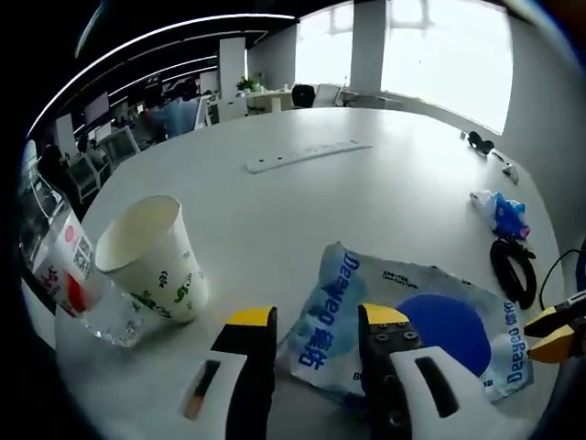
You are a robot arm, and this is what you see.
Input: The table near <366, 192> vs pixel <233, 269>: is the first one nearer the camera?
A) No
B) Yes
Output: A
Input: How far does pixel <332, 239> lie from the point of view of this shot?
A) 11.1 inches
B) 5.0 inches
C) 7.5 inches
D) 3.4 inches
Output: C
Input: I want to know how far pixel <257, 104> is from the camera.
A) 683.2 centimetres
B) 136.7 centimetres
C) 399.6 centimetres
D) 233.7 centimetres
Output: C
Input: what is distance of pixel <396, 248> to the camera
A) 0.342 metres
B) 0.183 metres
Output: B
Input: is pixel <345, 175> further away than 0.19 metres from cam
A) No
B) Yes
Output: B
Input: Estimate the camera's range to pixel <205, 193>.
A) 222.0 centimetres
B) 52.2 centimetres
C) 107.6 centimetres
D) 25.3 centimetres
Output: D
